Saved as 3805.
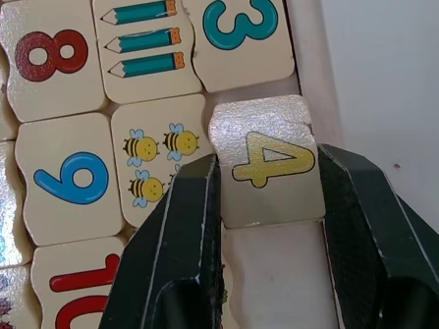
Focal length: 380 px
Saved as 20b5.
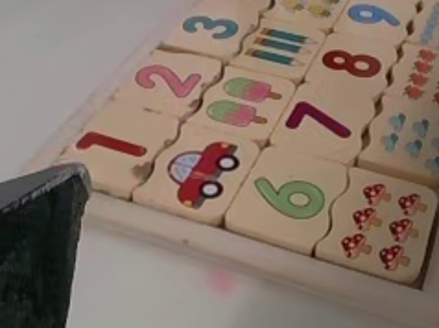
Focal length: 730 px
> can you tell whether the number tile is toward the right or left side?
right
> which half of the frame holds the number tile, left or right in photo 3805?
left
